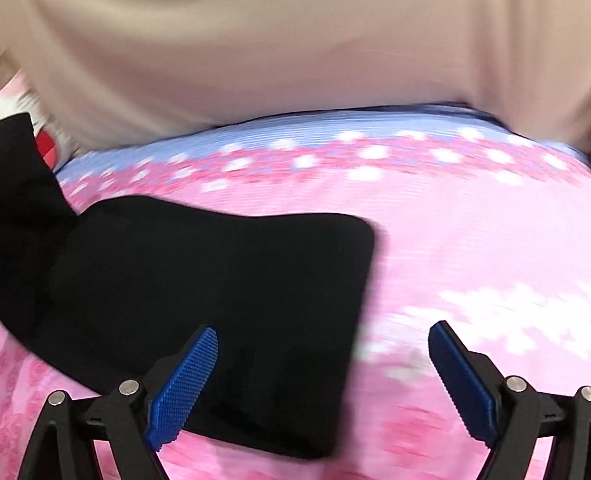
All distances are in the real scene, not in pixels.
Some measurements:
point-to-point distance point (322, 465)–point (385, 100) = 0.461 meters
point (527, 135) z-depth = 0.345 meters
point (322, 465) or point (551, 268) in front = point (322, 465)
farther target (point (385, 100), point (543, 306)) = point (385, 100)
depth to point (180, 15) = 0.299 meters
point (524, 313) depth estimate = 0.173 meters
